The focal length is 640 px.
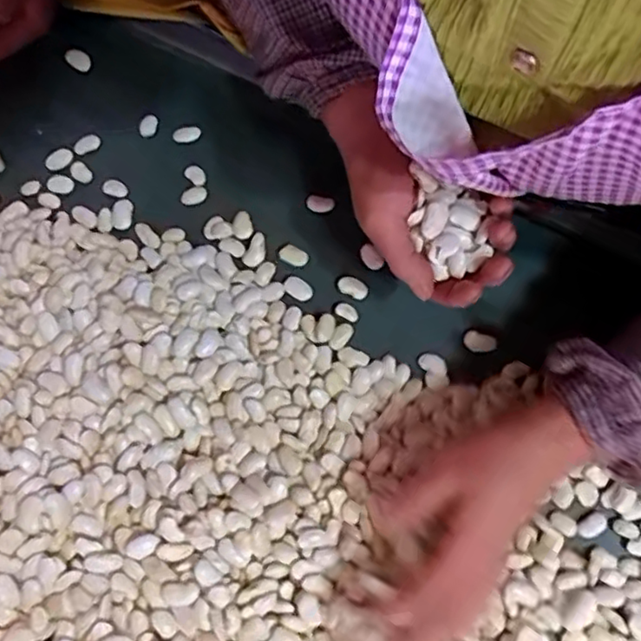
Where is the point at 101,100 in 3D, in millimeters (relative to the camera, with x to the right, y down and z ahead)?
(-163, -164, 476)

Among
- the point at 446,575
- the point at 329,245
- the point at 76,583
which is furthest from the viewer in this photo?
the point at 329,245

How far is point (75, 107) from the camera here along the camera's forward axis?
47.9 centimetres

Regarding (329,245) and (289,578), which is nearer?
(289,578)

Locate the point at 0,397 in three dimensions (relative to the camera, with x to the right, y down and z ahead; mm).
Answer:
(-210, 51, 423)

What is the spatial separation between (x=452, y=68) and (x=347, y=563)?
29.1 cm

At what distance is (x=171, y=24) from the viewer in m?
0.463

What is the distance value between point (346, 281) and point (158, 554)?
0.708ft

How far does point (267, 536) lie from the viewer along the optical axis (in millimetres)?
409

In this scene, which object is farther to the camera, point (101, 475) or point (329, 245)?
point (329, 245)

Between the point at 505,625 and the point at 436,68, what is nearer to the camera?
the point at 436,68

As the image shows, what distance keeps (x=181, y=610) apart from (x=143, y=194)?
0.283m

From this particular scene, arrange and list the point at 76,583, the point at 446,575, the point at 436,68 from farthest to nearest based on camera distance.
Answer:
the point at 76,583 > the point at 446,575 > the point at 436,68

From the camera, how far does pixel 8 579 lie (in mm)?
391

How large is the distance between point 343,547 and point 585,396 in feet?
0.558

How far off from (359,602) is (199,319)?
208mm

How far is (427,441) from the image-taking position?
1.372 ft

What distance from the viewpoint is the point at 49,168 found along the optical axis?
1.539 feet

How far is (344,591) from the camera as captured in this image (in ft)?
1.297

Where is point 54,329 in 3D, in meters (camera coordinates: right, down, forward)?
(-0.184, 0.006, 0.443)

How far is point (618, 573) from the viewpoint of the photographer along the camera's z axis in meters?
0.414

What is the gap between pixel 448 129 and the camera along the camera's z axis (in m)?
0.310

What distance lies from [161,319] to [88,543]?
5.85 inches
